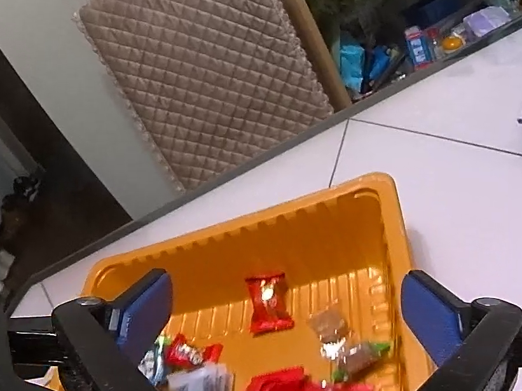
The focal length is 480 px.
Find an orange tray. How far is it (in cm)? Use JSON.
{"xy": [339, 245], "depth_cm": 34.5}
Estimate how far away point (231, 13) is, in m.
1.001
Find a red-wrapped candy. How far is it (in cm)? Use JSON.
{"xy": [268, 290], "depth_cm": 35.3}
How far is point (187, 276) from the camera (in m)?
0.378
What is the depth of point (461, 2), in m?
1.143
